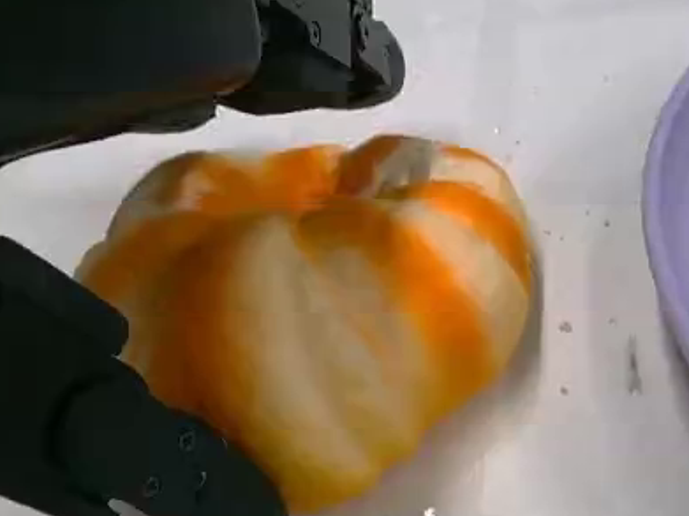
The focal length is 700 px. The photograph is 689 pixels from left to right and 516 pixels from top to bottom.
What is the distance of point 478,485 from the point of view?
14.4 centimetres

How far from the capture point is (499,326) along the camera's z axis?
0.474ft

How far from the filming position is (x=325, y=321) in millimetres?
130

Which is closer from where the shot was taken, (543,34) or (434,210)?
(434,210)

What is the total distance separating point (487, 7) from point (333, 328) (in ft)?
0.565

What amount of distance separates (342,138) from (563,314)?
94mm

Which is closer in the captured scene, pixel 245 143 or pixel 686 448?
pixel 686 448

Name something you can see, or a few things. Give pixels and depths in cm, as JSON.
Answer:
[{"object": "round orange-and-white bread", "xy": [316, 307], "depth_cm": 13.0}]

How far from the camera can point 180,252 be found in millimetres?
138

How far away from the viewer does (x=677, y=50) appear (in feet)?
0.720

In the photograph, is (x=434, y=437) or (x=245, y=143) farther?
(x=245, y=143)

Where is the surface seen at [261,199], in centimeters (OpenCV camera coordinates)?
(-2.0, -1.4, 16.7)

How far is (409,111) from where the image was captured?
22.8 cm

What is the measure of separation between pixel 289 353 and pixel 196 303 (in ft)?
0.065

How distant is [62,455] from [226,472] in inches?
1.32

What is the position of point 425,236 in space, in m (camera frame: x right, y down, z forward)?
(0.016, -0.004, 0.140)

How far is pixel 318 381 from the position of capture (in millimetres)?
127

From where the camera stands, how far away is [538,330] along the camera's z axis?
166mm
